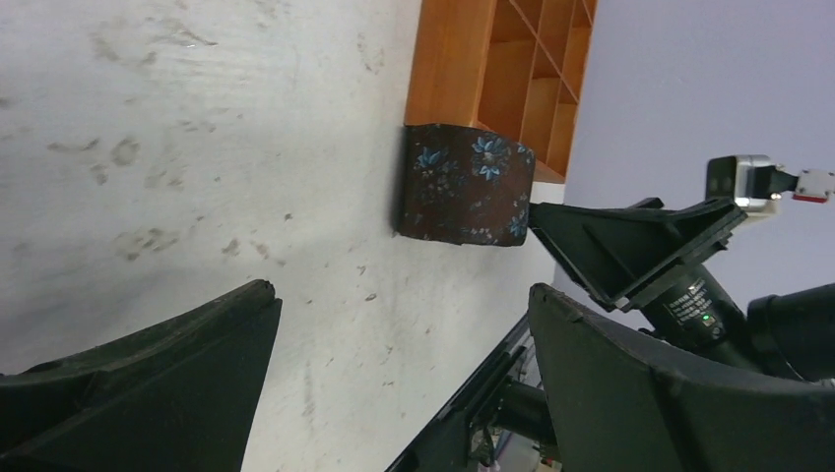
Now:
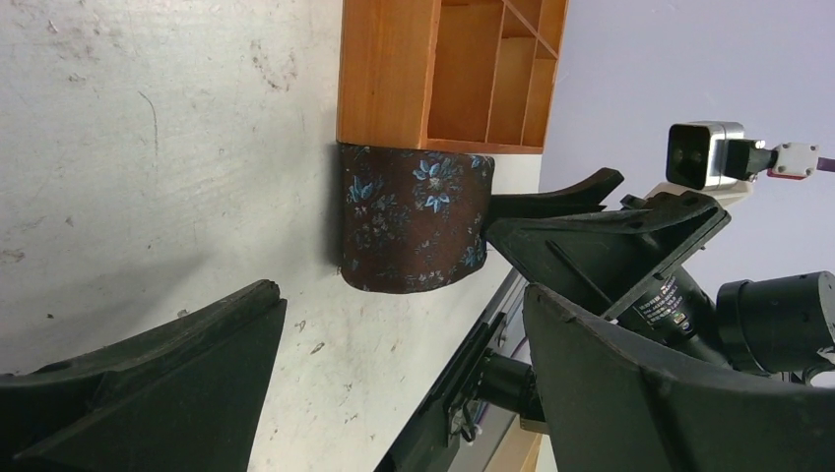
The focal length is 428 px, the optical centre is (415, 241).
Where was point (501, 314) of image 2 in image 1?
[522, 347]
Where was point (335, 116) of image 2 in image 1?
[404, 104]
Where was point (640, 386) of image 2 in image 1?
on the gripper
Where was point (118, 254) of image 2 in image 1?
[260, 152]
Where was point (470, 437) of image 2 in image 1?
[488, 464]
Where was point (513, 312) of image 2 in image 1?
[533, 350]
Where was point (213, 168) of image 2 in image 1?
[323, 113]
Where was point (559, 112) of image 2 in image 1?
[579, 166]
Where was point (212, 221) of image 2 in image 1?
[317, 153]
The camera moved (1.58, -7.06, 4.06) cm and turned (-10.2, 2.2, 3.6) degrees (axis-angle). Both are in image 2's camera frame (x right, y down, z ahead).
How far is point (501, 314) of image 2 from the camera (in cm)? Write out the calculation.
Same point in image 1: (522, 347)
Lens distortion: small
Corrected for the turn = (522, 347) rotated by (10.2, -2.2, -3.6) degrees = (506, 262)
Disparity in y = 262 - 314 = -52 px
Pixels from centre = 262 - 241 = 21 px
Depth = (focal length * move down - pixels from centre * move ahead) / disparity = (428 * (-7.06) - 21 * 4.06) / (-52) = (-3021.68 - 85.26) / (-52) = -3106.94 / (-52) = 59.7 cm
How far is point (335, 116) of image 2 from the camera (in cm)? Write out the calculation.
Same point in image 1: (404, 104)
Lens distortion: small
Corrected for the turn = (404, 104) rotated by (10.2, -2.2, -3.6) degrees = (374, 15)
Disparity in y = 15 - 116 = -101 px
Pixels from centre = 15 - 241 = -226 px
Depth = (focal length * move down - pixels from centre * move ahead) / disparity = (428 * (-7.06) - (-226) * 4.06) / (-101) = (-3021.68 - (-917.56)) / (-101) = -2104.12 / (-101) = 20.8 cm
